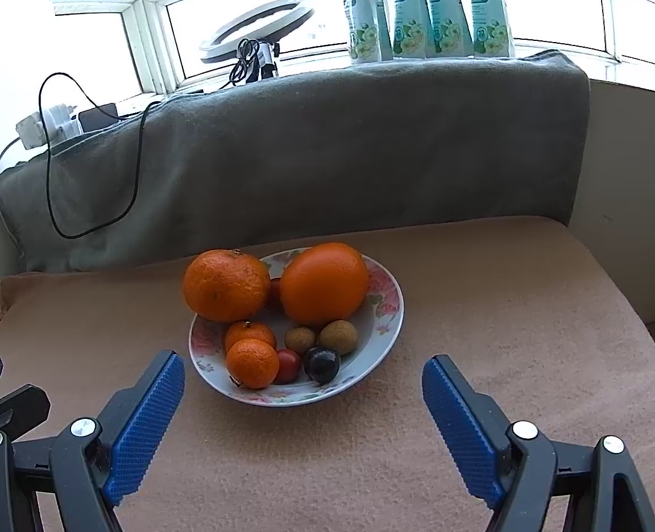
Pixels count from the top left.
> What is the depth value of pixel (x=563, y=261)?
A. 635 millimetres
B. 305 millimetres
B.
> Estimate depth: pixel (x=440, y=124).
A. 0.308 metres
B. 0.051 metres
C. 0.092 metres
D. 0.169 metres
A.
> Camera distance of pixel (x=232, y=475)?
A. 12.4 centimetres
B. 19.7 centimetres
B.
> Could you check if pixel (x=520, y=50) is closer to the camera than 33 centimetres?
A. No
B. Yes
A.
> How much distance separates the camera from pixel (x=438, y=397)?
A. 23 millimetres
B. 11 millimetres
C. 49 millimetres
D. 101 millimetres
D.
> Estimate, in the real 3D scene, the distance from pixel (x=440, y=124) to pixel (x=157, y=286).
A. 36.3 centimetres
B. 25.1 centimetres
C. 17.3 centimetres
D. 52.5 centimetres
A.
